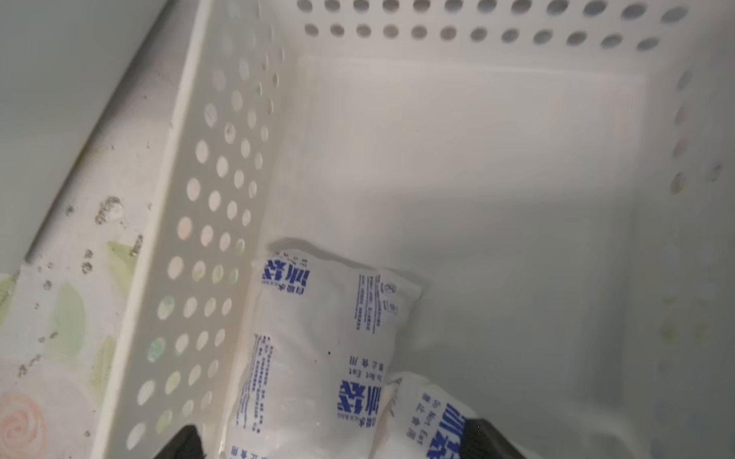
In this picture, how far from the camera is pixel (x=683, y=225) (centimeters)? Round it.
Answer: 16 centimeters
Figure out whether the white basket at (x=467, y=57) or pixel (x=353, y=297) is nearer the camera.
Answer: pixel (x=353, y=297)
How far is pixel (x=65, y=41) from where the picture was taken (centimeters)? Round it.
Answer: 18 centimeters
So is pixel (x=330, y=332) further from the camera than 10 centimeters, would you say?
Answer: yes
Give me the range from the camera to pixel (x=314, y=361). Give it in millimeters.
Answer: 157 millimeters
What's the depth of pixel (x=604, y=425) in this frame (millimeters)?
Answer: 173 millimeters
